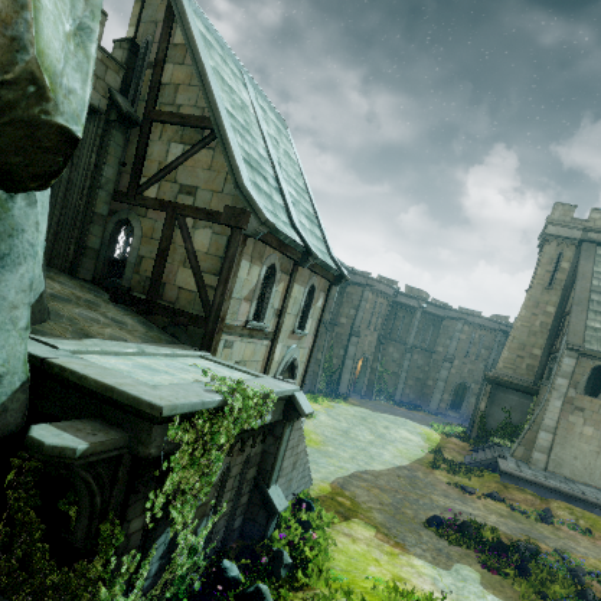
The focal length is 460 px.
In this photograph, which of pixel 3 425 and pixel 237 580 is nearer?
pixel 3 425

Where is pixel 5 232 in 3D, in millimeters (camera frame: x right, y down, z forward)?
(-3778, -835, 5987)

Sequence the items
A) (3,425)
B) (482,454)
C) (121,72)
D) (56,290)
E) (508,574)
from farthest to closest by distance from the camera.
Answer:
(482,454) > (121,72) > (508,574) > (56,290) > (3,425)

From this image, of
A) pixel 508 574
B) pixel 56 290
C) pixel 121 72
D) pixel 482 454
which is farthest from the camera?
pixel 482 454

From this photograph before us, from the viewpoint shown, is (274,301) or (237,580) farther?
(274,301)

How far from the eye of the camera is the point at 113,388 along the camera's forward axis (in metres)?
6.29

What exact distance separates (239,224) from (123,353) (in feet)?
15.0

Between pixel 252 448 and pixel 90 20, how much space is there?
8.83 metres

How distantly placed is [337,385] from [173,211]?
91.5 feet

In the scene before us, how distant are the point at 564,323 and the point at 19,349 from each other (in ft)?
96.8

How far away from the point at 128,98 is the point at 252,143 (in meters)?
3.75

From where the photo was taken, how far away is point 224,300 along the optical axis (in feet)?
39.9

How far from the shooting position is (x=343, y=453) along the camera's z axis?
20.3 meters

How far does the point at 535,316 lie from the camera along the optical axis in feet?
99.8

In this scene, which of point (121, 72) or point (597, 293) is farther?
point (597, 293)

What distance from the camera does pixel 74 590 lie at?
5.92 m

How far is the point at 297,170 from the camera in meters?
20.4

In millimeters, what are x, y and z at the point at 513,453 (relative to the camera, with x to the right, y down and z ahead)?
(11650, 8418, 24538)

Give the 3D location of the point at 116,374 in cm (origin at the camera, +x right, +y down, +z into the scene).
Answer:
(-288, 117, 706)

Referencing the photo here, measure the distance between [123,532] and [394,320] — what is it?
39.9m

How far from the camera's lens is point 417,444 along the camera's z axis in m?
26.3

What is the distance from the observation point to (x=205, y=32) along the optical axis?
1484 cm

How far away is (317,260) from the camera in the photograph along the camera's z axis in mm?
17082
